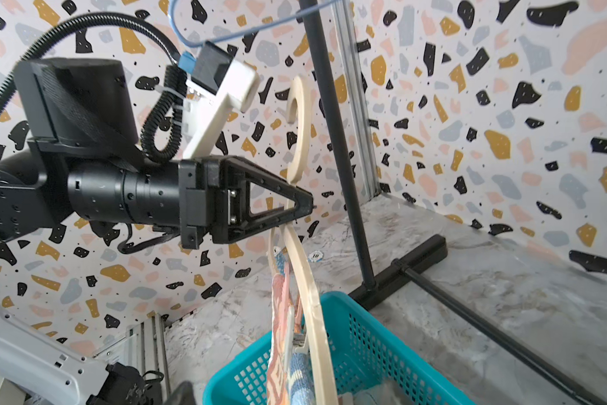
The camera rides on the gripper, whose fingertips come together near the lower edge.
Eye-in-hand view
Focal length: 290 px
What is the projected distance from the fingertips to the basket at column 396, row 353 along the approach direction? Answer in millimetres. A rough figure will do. 218 mm
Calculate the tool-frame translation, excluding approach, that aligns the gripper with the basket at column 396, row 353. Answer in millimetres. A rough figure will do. right 143 mm / down 224 mm
